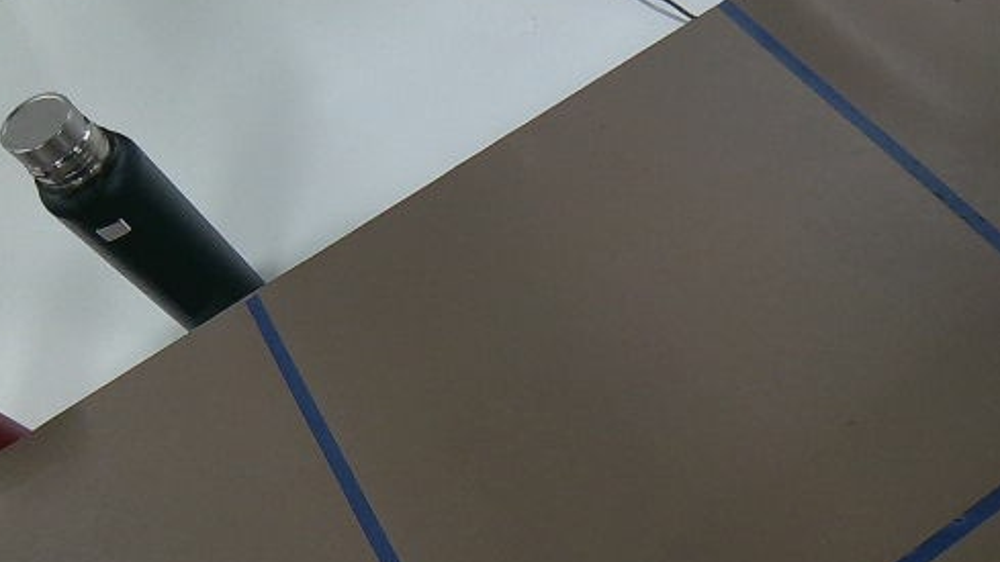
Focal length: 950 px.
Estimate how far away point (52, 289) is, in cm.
82.4
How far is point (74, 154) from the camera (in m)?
0.585
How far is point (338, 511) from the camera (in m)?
0.562
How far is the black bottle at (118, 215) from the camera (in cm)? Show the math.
Actual size ≈ 6.6 cm
Endpoints: (88, 243), (163, 174)
Size in the image = √((163 − 88)² + (243 − 174)²) = 102 px
Distance from the camera = focal length × actual size / size in the image = 950 × 6.6 / 102 = 61.5 cm
